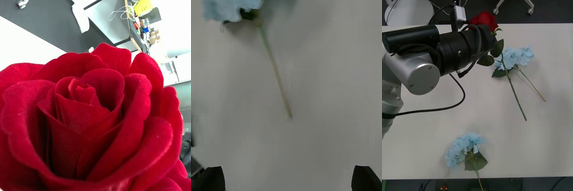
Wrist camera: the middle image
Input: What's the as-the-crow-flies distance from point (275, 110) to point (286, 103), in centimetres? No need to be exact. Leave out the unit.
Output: 3
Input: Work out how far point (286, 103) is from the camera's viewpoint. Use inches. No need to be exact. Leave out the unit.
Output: 11
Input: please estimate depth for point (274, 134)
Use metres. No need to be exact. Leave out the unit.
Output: 0.31
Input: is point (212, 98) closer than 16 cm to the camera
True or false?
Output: false
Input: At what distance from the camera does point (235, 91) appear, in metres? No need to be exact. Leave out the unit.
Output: 0.35
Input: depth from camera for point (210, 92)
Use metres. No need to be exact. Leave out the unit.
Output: 0.40
